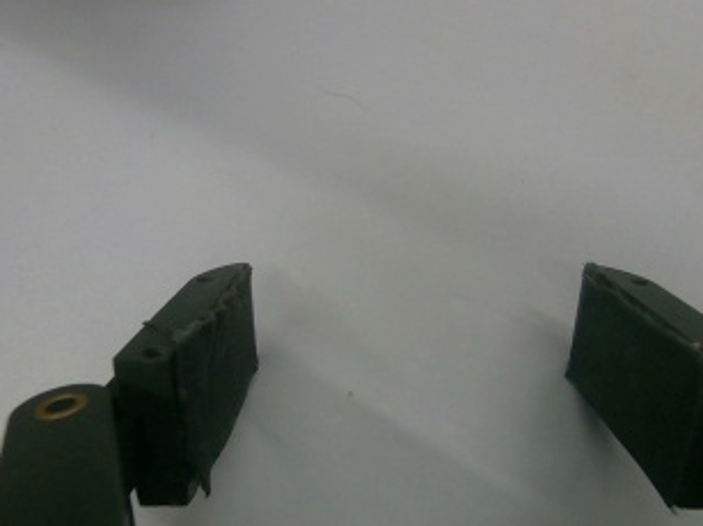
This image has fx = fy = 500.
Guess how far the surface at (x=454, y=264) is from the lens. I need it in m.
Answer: 0.12 m.
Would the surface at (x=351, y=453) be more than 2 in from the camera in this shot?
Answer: Yes.
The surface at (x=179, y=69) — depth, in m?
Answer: 0.15 m.
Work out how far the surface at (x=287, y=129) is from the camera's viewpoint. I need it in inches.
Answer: 6 in.
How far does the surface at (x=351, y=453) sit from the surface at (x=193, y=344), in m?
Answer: 0.05 m.
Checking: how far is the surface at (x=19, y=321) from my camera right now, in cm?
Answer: 11 cm.
